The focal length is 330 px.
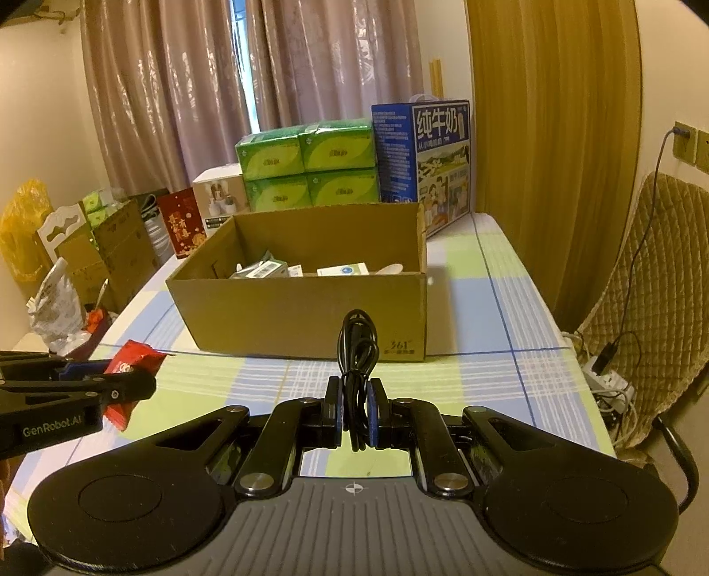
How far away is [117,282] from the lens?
3.651 feet

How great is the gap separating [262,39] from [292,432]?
66.00 inches

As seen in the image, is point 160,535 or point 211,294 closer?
point 160,535

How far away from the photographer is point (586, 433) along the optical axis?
0.282 m

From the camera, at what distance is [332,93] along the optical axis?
1.312 m

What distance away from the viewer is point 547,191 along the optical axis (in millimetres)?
700

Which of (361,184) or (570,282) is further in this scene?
(570,282)

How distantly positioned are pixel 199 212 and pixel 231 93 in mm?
1055

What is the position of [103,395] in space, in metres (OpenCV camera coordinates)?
(-0.134, 0.049, 0.138)

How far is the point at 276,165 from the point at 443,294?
0.398 metres

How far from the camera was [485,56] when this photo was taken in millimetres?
529

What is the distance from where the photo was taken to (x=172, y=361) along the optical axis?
46.2 cm

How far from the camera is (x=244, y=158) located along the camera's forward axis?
1.934ft

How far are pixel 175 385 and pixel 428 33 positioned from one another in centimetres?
132.8

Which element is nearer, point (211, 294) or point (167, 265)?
point (211, 294)

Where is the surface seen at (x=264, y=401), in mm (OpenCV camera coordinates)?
(-109, 120, 392)

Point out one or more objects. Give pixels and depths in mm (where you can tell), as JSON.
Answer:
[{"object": "box", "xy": [306, 319], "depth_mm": 394}, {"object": "coiled black cable", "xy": [357, 355]}, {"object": "red packet", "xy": [129, 368], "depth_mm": 174}]

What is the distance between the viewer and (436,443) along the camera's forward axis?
0.230 feet
